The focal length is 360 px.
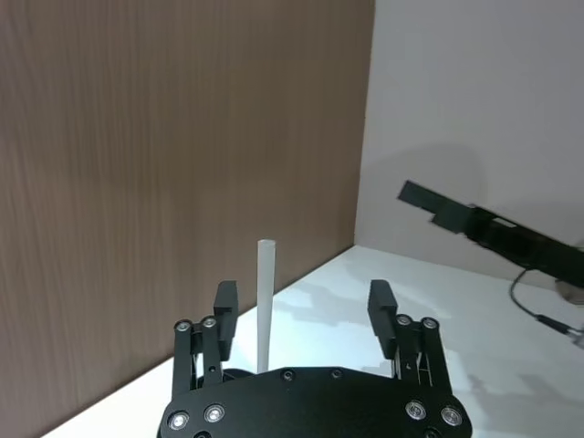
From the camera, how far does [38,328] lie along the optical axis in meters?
0.283

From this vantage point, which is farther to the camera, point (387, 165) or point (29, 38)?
point (387, 165)

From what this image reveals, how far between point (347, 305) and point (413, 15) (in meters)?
0.584

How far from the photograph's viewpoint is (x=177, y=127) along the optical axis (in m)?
0.353

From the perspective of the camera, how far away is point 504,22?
0.636 m

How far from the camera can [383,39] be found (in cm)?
74.8

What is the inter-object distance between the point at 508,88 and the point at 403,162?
0.233 m

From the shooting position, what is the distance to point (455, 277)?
0.721 metres

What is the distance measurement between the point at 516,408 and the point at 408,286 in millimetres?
294

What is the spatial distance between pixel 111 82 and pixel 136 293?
19.7 cm

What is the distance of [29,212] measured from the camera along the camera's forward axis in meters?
0.259

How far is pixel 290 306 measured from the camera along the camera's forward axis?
531 mm

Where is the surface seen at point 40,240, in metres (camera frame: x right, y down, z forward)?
(-0.190, 0.015, 0.270)

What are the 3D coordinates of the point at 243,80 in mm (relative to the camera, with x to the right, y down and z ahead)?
(-56, -163, 416)

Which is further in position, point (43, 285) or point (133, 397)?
point (133, 397)

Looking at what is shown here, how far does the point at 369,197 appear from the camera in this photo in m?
0.846

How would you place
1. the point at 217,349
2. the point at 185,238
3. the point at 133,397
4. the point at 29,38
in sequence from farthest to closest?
the point at 185,238, the point at 133,397, the point at 29,38, the point at 217,349

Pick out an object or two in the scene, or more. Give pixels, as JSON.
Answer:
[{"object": "straw", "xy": [265, 305]}]
